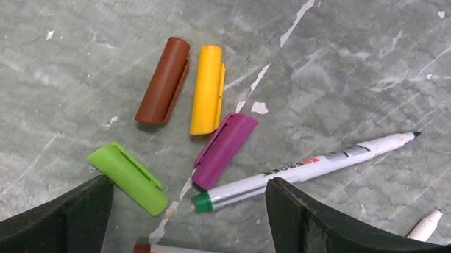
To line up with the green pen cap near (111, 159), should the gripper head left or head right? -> left
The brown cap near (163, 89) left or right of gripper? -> left
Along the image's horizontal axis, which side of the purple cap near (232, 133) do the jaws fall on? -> left
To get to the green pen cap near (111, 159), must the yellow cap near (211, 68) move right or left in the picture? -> left
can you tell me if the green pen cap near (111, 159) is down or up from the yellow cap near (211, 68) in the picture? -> down
